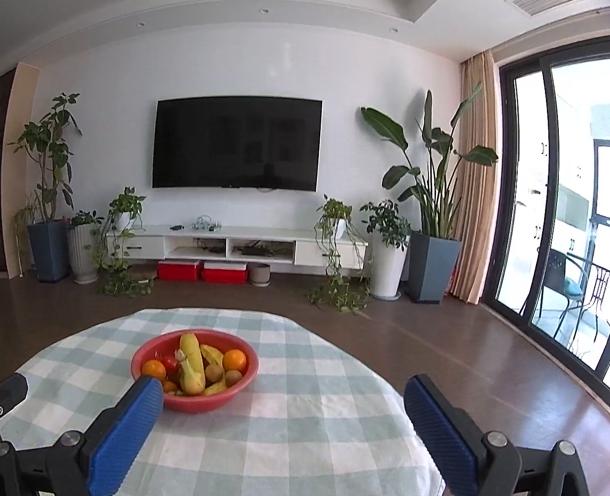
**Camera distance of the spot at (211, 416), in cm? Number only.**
33.2

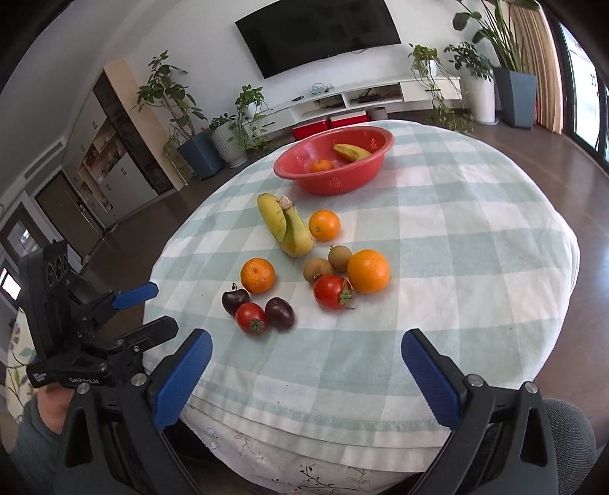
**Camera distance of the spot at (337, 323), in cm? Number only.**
19.2

